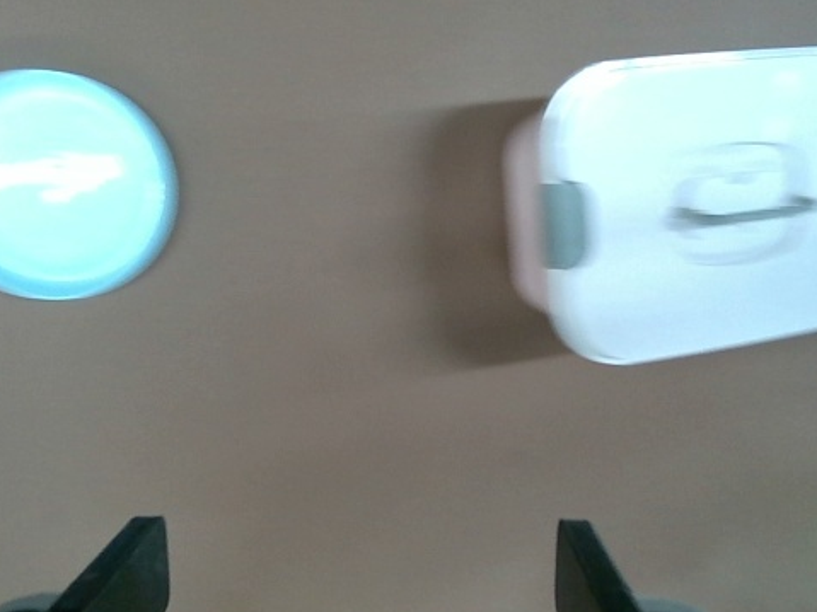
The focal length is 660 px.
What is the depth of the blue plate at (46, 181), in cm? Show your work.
True size ≈ 18.5 cm
Opposite edges: (45, 70), (45, 299)
Size in the image = 299 − 70 = 229 px
Distance from the camera = focal length × true size ÷ size in the image = 660 × 18.5 ÷ 229 = 53.3 cm
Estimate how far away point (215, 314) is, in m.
0.600
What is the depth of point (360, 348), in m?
0.636
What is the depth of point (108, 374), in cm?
58.6
